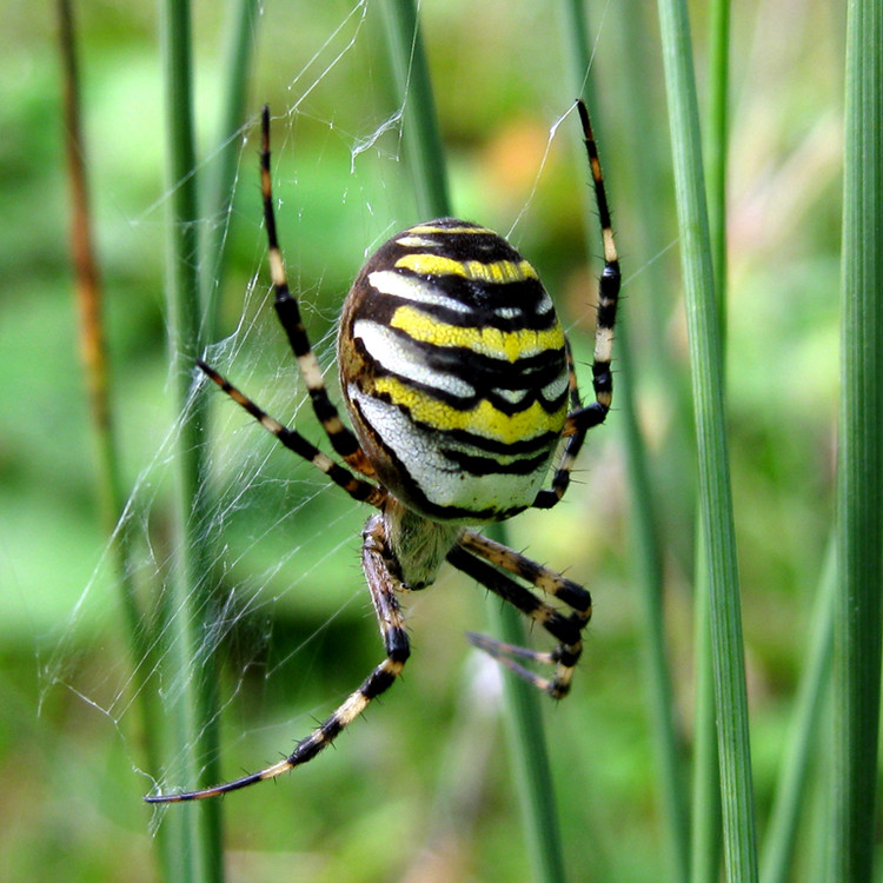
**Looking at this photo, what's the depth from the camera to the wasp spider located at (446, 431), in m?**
It's roughly 0.069 m from the lens.

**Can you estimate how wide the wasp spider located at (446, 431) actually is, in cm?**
1.6 cm

